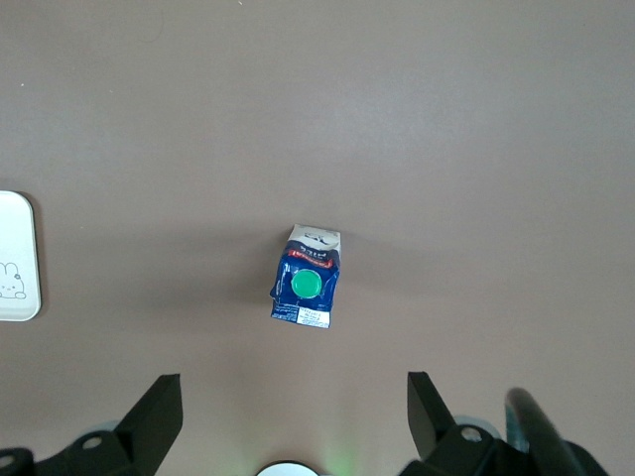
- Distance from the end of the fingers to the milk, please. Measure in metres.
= 0.269
